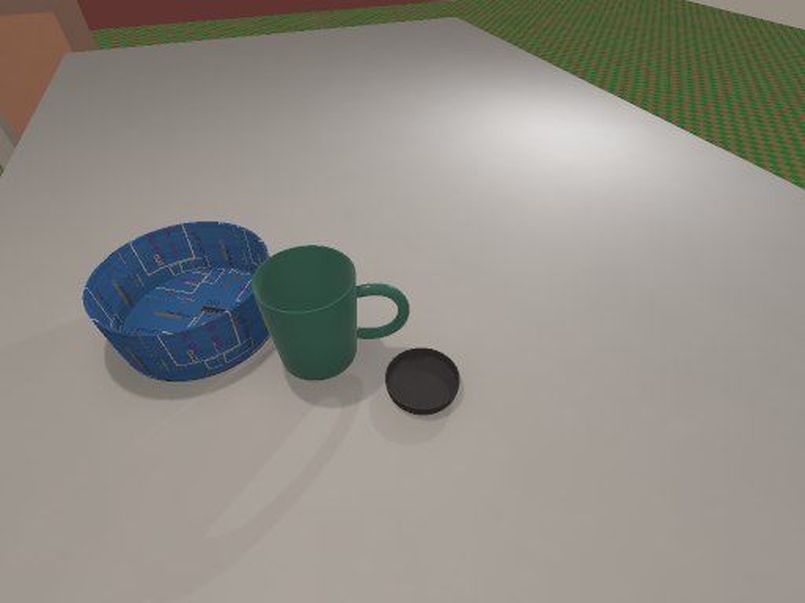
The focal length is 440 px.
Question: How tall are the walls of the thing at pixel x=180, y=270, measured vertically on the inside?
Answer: 0.05 m

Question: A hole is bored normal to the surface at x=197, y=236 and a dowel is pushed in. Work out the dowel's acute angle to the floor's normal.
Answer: 88°

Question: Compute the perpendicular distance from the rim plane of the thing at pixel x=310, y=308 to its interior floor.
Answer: 0.09 m

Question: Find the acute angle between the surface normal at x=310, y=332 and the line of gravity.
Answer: 87°

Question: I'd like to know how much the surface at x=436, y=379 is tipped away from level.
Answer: 0°

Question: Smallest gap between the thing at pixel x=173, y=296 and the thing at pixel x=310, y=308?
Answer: 0.01 m

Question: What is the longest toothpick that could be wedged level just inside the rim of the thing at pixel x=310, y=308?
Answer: 0.08 m

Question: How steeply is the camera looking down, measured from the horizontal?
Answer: 45°

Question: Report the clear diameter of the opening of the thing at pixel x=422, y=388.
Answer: 0.06 m

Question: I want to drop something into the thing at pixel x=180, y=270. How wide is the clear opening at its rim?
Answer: 0.14 m

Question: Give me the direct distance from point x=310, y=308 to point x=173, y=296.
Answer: 0.15 m

